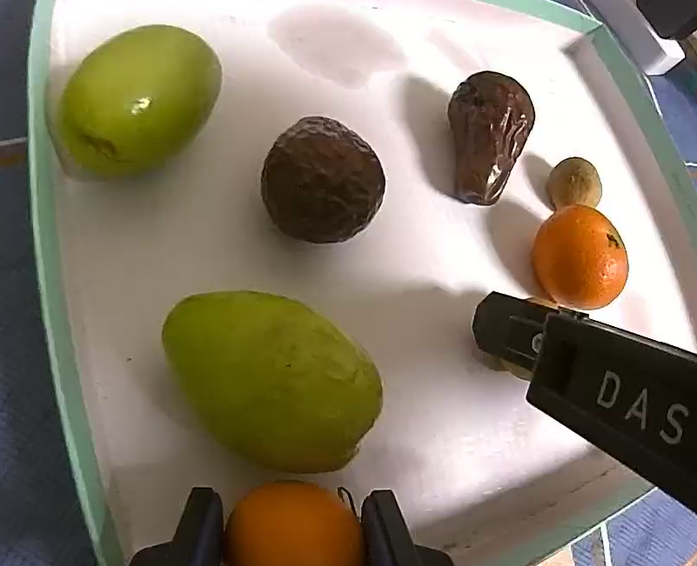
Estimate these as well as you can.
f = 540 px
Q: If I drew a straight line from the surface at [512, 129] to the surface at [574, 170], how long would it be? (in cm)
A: Straight line: 4.2 cm.
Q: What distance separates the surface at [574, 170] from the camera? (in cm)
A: Looks like 20.5 cm.
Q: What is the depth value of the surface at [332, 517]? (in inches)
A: Around 4.1 in.
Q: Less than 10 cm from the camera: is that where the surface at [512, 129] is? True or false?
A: false
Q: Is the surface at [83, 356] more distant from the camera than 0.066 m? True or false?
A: true
